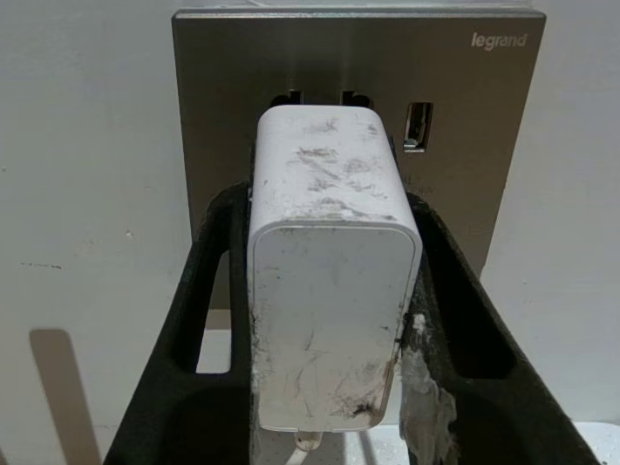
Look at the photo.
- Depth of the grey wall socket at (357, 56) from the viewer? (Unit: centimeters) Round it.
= 13
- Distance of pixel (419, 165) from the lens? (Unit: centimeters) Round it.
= 15
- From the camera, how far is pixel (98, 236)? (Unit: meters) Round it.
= 0.16
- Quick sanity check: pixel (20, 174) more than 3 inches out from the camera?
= Yes.
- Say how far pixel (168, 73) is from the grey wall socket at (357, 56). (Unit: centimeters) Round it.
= 5
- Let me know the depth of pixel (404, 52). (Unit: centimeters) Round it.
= 13
